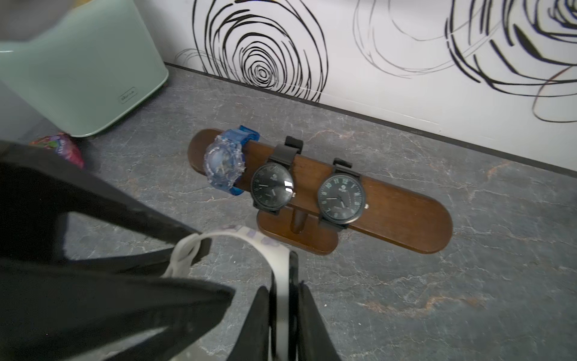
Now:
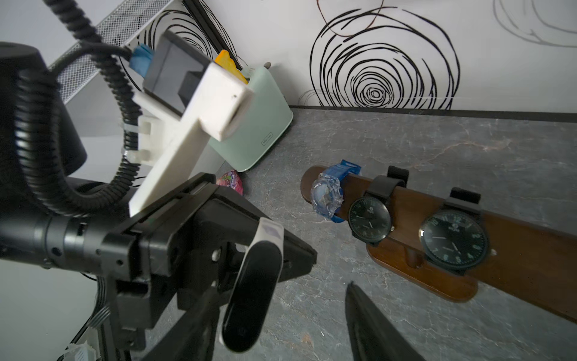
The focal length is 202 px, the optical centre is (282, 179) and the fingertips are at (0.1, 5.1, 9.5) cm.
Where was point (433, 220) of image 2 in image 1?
[327, 184]
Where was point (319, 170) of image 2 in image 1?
[214, 133]
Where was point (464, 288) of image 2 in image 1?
[331, 243]
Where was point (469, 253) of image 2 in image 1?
[352, 209]
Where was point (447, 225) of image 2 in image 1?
[337, 187]
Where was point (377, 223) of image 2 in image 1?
[280, 190]
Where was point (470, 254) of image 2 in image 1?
[352, 209]
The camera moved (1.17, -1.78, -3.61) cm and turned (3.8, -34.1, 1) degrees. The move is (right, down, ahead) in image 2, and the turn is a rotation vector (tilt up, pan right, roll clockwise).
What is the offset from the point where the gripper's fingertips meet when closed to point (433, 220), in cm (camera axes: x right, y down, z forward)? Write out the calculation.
Same point in image 1: (327, 184)
Lens distortion: small
With the camera's turn undone = (327, 184) rotated by (-3.8, 34.1, -1) degrees = (497, 200)
Shift in x = 497 - 433 = 64 px
Pixels from centre = 497 - 282 = 215 px
Depth = (focal length * move right - pixels from centre * move ahead) / shift = (202 * 1.17 - 215 * (-3.61)) / 64 = (236.34 - (-776.15)) / 64 = 1012.49 / 64 = 15.8 cm
Right of the camera ≈ 11.9 cm
Down from the camera ≈ 3.0 cm
Offset = (right, down, depth) - fingertips = (11.9, 3.0, 15.8) - (0.1, 5.1, 9.5) = (11.8, -2.1, 6.3) cm
Between the fingers? no
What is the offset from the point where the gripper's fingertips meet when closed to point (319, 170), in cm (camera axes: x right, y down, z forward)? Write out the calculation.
Same point in image 1: (214, 133)
Lens distortion: small, but non-square pixels can throw off triangulation
Depth ≈ 24.5 cm
Right of the camera = (x - centre x) * depth / focal length = (319 - 282) * 24.5 / 202 = 4.5 cm
Down from the camera = (y - centre y) * depth / focal length = (170 - 179) * 24.5 / 202 = -1.1 cm
Offset = (right, down, depth) - fingertips = (4.5, -1.1, 24.5) - (0.1, 5.1, 9.5) = (4.4, -6.2, 15.0) cm
Between the fingers? no
